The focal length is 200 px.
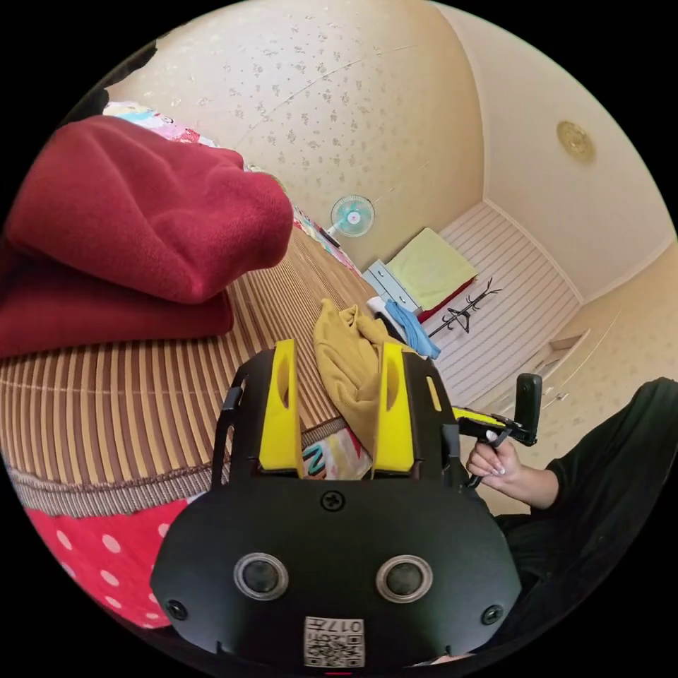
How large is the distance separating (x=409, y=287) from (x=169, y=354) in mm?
3185

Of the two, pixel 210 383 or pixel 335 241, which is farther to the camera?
pixel 335 241

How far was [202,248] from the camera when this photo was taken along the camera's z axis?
0.091m

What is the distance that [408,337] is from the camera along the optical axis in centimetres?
92.8

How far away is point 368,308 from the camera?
3.382ft

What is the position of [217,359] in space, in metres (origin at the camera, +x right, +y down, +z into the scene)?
(-0.112, 0.012, 0.156)

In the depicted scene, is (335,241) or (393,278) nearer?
(335,241)

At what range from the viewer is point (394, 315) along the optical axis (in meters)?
0.993

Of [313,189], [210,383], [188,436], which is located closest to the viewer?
[188,436]

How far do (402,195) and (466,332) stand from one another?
7.285 ft

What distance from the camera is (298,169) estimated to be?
1395 millimetres

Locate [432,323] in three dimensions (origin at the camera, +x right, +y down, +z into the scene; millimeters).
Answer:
(1458, -372, 3029)

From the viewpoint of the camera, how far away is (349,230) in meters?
1.887

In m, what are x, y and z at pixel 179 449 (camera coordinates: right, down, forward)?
(-0.101, 0.064, 0.087)

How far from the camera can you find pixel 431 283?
278.4 centimetres

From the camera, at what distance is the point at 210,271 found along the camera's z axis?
0.099 meters

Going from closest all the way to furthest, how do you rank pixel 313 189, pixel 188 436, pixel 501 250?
pixel 188 436 < pixel 313 189 < pixel 501 250

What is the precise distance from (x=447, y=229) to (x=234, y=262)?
406.6 cm

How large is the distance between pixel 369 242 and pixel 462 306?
1.777 meters

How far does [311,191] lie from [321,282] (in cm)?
175.7

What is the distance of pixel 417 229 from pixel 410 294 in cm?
119.6

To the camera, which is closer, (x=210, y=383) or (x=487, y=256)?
(x=210, y=383)

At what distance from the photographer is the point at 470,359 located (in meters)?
2.751
